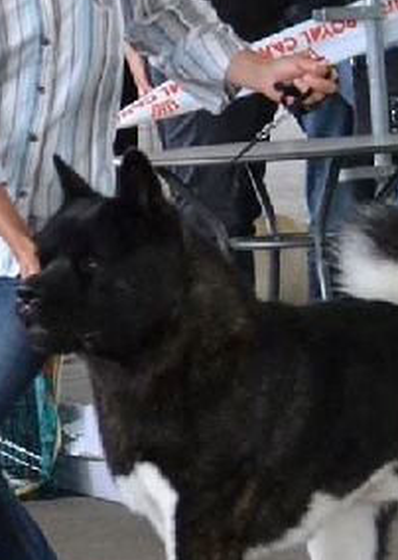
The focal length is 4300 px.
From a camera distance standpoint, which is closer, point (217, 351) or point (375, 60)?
point (217, 351)

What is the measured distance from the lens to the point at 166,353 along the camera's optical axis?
25.0 feet

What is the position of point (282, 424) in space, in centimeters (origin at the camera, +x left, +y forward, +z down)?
(-15, 783, 26)

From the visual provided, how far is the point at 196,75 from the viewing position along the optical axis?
8293 mm

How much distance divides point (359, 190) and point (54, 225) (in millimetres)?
4908

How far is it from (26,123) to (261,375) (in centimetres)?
63

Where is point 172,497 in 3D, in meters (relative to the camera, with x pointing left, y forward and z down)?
(0.05, 7.64, 0.39)

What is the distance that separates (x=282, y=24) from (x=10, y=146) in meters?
5.42

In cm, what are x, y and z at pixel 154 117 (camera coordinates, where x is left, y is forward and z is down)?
(13, 1263, -48)

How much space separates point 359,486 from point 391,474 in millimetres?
122

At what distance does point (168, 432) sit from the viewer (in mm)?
7630

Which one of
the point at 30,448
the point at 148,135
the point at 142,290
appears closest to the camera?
the point at 142,290

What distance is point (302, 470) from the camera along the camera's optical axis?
7866mm

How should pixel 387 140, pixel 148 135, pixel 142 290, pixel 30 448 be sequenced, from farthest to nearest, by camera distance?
pixel 148 135 → pixel 30 448 → pixel 387 140 → pixel 142 290

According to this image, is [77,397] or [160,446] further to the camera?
[77,397]

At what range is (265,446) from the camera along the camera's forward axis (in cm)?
778

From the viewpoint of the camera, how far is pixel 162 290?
7593 mm

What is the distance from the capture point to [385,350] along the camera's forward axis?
26.6 ft

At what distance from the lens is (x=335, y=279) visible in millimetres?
9086

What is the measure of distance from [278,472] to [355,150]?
8.77 feet

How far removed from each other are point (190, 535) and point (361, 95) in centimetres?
534

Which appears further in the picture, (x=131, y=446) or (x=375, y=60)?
(x=375, y=60)

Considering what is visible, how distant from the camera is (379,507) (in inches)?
334
